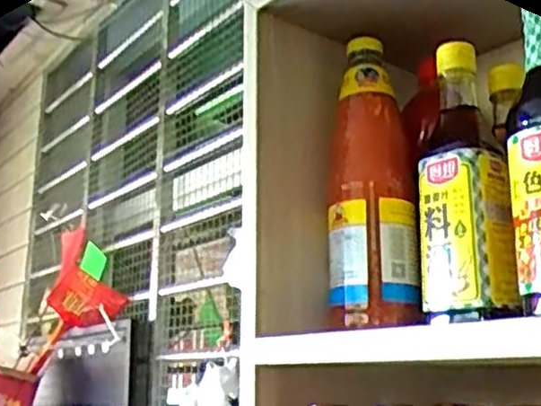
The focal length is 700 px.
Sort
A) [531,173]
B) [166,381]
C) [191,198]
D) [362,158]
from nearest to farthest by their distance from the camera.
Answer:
[531,173] < [362,158] < [166,381] < [191,198]

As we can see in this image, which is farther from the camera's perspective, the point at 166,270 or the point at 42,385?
the point at 42,385

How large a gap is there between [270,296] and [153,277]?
3.154ft

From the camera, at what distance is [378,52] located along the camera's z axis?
0.705 meters

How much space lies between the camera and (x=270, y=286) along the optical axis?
23.55 inches

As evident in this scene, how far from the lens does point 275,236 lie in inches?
24.21

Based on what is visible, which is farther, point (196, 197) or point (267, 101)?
point (196, 197)

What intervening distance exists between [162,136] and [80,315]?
1.671ft

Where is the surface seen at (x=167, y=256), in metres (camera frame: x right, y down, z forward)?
(-0.220, 0.114, 1.501)

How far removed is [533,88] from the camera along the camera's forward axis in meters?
0.526

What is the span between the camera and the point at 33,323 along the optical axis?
2.663 metres

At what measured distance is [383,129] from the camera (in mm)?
646

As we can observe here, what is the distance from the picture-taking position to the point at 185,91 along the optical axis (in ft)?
6.330

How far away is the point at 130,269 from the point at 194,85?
54.6 centimetres

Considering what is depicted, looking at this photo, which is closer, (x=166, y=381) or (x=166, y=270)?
(x=166, y=381)

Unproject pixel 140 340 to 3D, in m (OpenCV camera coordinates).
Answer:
(-0.266, 0.282, 1.444)

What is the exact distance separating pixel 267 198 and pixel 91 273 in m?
1.477

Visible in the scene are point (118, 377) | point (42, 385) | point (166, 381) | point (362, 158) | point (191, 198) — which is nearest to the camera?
point (362, 158)

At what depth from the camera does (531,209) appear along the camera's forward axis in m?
0.474

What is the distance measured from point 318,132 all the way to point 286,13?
121 mm

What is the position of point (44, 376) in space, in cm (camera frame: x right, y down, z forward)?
(-56.8, 43.6, 177.5)

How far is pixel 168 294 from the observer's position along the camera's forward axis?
1.433 m

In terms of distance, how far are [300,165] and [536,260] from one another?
0.248 m
